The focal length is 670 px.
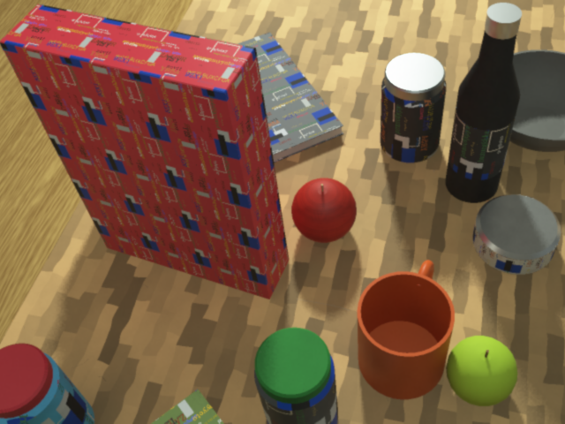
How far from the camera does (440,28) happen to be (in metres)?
0.94

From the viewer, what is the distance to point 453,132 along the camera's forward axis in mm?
700

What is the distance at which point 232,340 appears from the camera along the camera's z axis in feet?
2.20

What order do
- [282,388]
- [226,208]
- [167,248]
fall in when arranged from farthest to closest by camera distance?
[167,248] > [226,208] > [282,388]

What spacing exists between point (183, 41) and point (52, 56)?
103mm

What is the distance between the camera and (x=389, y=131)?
2.502ft

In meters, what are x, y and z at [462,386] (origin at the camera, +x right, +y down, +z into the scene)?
(0.156, 0.151, 0.576)

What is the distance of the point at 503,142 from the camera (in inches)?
26.70

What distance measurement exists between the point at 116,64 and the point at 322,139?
36.6 centimetres

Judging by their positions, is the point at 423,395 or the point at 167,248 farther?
the point at 167,248

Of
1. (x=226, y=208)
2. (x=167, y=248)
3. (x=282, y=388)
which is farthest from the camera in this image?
(x=167, y=248)

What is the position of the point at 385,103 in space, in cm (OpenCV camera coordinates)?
(11.5, -12.0, 74.1)

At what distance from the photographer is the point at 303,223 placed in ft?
2.29

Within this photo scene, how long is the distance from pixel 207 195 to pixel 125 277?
19.6 cm

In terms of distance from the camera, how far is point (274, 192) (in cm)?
62.4

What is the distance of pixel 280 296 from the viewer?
2.286 feet

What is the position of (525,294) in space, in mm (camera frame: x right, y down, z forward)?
(246, 84, 670)

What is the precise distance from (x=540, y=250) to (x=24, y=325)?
53.5cm

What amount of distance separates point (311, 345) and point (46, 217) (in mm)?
1541

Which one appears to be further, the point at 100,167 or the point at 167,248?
the point at 167,248

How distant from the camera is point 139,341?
680mm

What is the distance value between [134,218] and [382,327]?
270 millimetres
